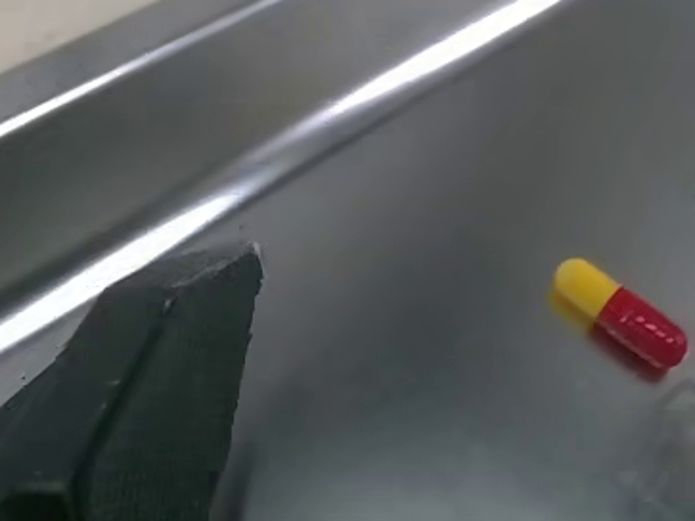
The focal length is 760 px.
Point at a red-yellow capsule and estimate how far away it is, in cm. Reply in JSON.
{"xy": [617, 311], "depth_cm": 12.2}
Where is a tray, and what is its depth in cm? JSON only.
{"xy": [477, 85], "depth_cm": 15.5}
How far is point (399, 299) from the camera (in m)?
0.125
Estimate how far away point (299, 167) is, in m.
0.139
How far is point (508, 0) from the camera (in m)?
0.166
